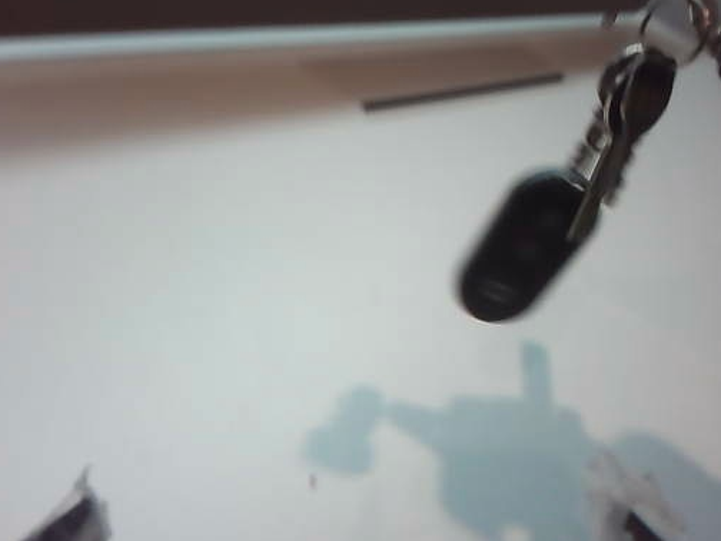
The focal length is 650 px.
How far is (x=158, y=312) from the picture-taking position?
0.405m

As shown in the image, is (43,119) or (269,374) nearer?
(269,374)

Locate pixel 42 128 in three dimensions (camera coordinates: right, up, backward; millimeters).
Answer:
(-236, 106, -506)

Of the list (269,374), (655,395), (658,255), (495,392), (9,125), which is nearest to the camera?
(269,374)

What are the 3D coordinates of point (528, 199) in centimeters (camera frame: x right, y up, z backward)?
(6.2, 2.6, -23.5)

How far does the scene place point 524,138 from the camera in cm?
71.2

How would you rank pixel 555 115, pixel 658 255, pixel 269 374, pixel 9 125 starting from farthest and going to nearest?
pixel 555 115 → pixel 658 255 → pixel 9 125 → pixel 269 374

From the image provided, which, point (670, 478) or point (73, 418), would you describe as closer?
point (73, 418)

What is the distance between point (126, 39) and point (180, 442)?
16.10 inches

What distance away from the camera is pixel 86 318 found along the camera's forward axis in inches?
15.35

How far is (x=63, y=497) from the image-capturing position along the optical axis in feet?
1.028

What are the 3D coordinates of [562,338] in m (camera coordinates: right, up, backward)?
(0.153, -0.051, -0.481)

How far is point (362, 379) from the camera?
15.96 inches

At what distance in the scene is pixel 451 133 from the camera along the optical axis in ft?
2.203

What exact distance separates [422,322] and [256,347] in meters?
0.119

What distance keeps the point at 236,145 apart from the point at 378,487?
1.052 feet

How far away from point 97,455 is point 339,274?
0.199 metres

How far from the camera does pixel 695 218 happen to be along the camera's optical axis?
0.679m

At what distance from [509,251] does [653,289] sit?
0.371 meters

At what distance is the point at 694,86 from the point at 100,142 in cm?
90.6

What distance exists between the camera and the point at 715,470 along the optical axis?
422 millimetres

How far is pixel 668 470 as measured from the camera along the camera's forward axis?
412mm

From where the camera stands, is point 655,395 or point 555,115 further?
point 555,115
